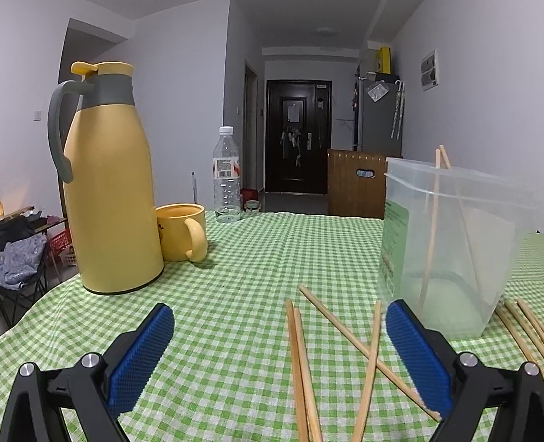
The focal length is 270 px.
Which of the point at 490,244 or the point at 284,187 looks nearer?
the point at 490,244

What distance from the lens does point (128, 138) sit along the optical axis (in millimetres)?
293

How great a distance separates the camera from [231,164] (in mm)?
597

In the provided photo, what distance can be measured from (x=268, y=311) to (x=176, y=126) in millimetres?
2818

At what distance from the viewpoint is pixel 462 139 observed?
1.466 metres

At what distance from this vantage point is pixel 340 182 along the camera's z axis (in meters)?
1.298

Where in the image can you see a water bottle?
(226, 176)

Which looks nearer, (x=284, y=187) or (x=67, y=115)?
(x=67, y=115)

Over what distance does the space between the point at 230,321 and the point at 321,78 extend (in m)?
4.956

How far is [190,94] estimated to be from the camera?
2.532m

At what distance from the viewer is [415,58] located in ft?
6.972

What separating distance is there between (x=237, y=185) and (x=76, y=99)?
3756 mm

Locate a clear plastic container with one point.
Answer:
(453, 241)

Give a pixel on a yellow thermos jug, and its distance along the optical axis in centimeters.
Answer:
(109,190), 28.3 centimeters

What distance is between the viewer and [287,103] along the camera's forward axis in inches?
178.60

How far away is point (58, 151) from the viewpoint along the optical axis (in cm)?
22.6

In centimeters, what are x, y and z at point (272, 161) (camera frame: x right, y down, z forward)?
(-0.2, -110.6, 487.3)

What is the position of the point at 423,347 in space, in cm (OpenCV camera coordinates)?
(5.2, 4.3, 7.2)

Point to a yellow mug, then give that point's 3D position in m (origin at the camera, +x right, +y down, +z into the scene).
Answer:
(182, 232), at (-0.143, 0.018, 0.408)

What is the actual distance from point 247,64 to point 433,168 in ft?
12.468
